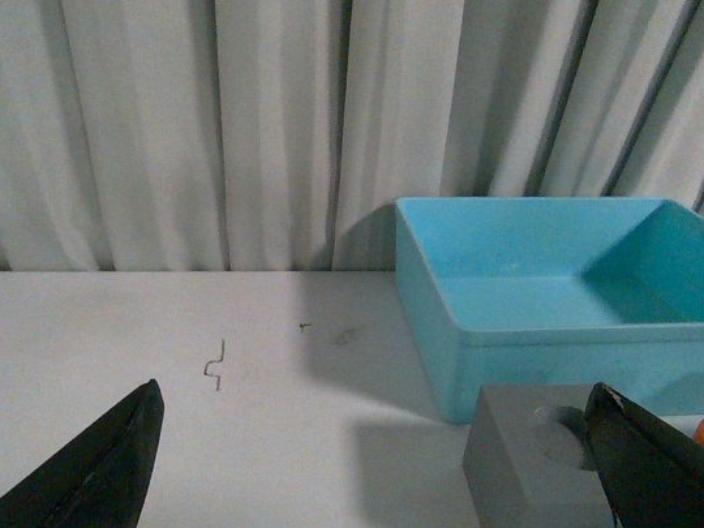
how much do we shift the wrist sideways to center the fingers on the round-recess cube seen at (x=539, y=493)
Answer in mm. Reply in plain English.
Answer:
Measured sideways from the fingers, the position of the round-recess cube seen at (x=539, y=493) is 109 mm right.
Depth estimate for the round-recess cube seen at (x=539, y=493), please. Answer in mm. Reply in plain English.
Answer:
From the viewpoint of this photo, the round-recess cube seen at (x=539, y=493) is 272 mm away.
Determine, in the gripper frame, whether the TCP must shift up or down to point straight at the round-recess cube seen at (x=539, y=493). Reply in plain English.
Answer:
In the gripper's frame, the vertical direction toward the round-recess cube seen at (x=539, y=493) is down.
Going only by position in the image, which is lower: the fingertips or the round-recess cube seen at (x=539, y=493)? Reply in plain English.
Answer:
The round-recess cube seen at (x=539, y=493) is lower in the image.
